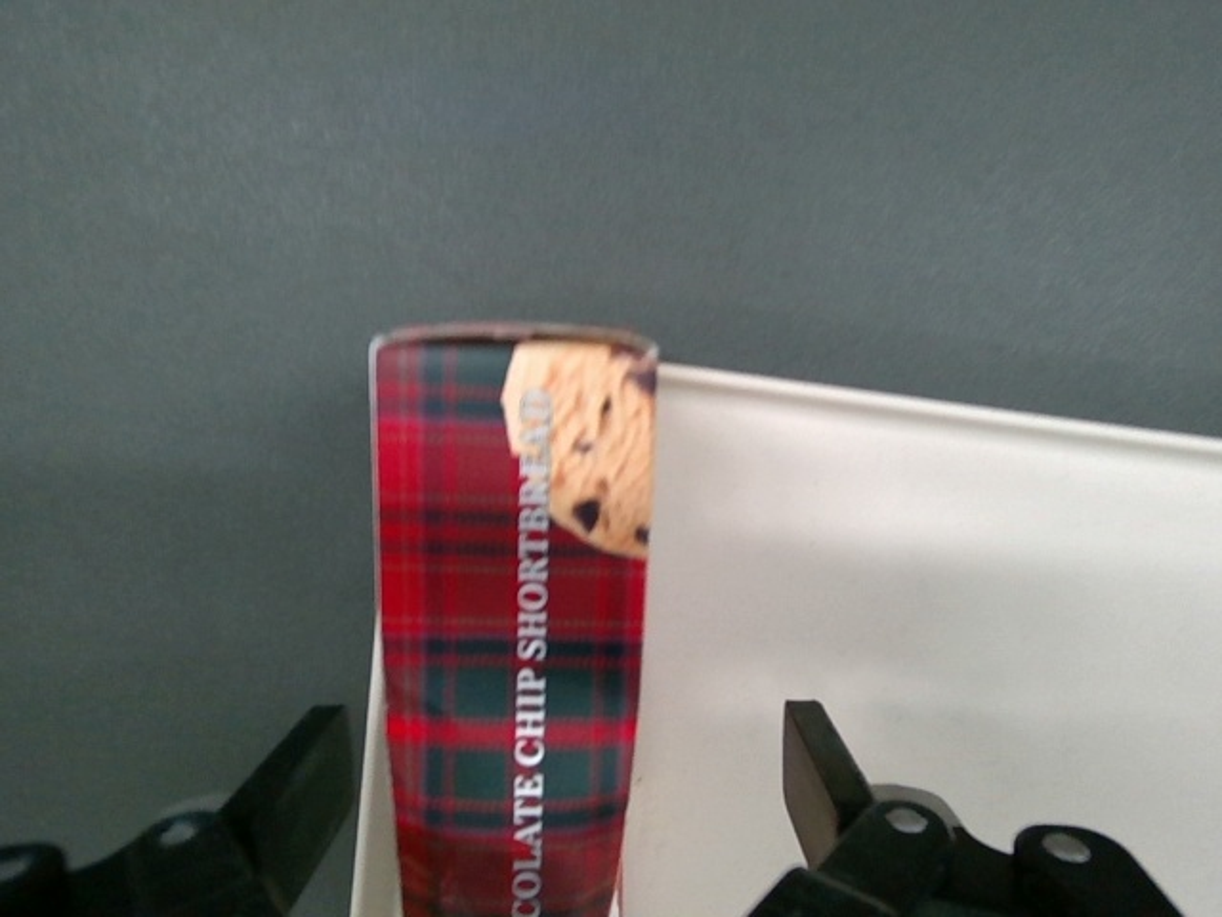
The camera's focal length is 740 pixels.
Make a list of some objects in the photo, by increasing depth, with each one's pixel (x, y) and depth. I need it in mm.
red plaid shortbread box: [514, 465]; 104 mm
white bin: [1014, 619]; 214 mm

